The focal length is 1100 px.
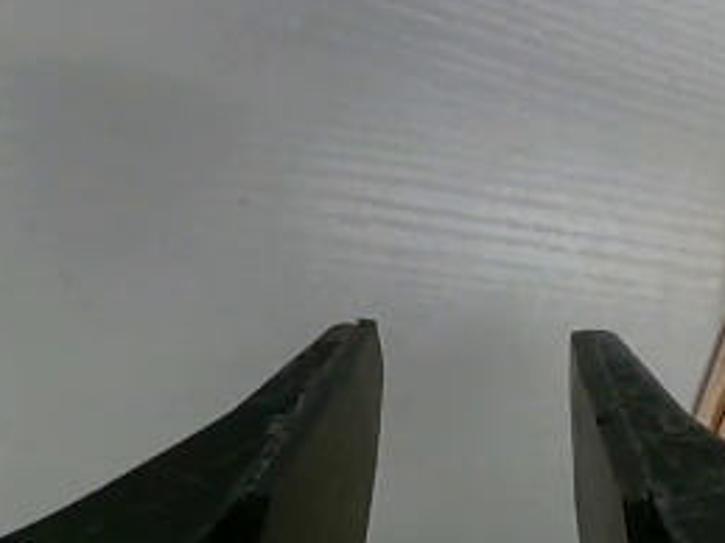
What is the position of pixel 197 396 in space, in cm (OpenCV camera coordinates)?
(-3.5, 2.7, 24.9)

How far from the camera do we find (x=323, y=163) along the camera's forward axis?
0.231 meters

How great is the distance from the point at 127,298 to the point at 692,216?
131 millimetres

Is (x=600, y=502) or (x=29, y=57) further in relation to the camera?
(x=29, y=57)

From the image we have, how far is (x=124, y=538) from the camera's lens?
0.268 feet

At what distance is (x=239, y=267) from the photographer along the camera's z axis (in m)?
0.238

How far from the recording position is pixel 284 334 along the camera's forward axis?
247 millimetres

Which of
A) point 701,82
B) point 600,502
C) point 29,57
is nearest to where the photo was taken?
point 600,502

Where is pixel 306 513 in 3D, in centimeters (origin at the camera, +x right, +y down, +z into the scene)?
(-0.5, 2.4, 11.3)

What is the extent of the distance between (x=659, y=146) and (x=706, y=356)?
62mm

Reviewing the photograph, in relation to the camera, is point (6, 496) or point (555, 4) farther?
point (6, 496)

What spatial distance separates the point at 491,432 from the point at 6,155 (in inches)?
5.07

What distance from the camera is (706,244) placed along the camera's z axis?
0.261 metres

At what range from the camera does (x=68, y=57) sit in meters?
0.212

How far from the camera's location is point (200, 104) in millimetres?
220

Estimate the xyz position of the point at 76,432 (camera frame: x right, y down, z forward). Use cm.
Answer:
(-6.0, 3.4, 24.7)

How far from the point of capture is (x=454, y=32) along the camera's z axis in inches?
8.83

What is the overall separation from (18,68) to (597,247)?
13.0 centimetres

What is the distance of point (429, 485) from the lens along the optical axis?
10.81 inches

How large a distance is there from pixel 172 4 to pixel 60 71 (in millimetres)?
24

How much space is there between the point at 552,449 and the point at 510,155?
8.3 centimetres

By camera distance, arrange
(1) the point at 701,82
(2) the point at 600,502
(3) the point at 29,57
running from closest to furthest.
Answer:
(2) the point at 600,502, (3) the point at 29,57, (1) the point at 701,82
